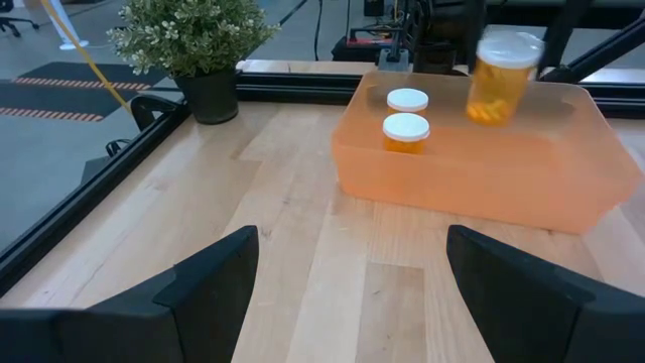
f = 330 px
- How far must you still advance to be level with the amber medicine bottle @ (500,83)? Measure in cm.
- 17.5 cm
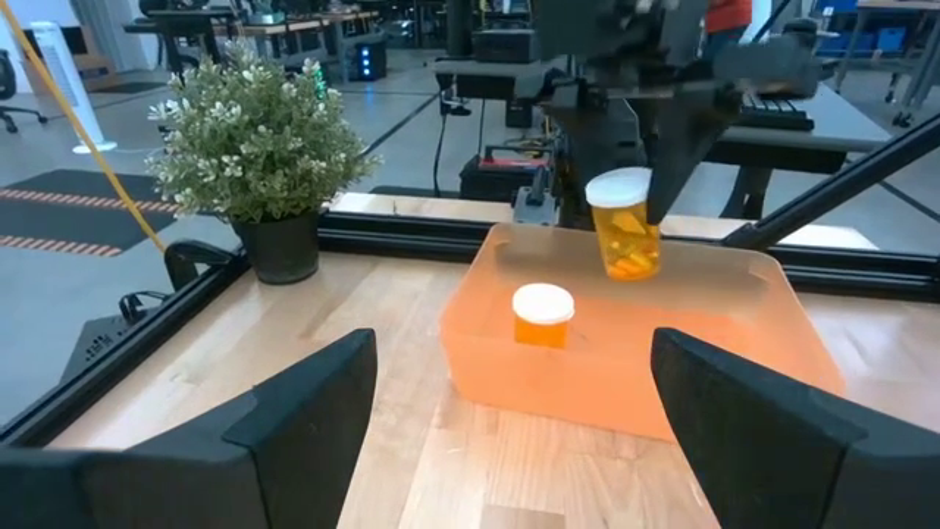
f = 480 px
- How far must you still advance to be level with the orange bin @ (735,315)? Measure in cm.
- 29.4 cm
